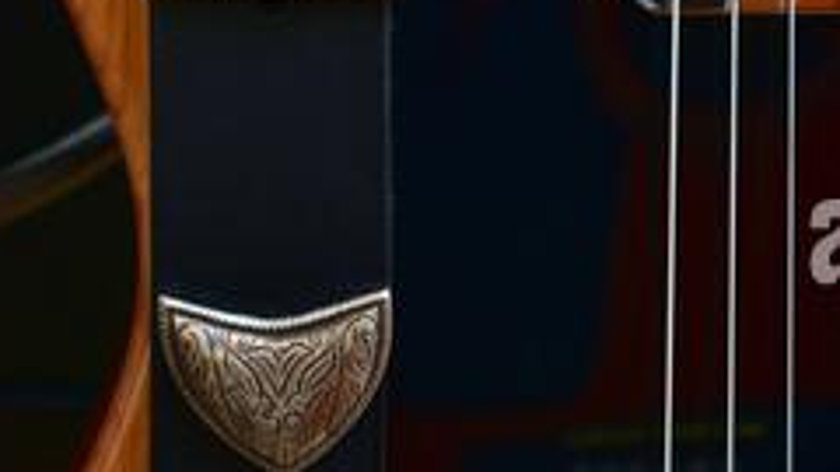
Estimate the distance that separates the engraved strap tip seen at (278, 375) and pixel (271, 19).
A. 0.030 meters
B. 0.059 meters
B
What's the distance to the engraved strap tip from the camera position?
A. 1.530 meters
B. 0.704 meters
B
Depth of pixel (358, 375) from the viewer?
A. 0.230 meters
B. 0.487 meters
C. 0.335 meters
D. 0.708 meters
D
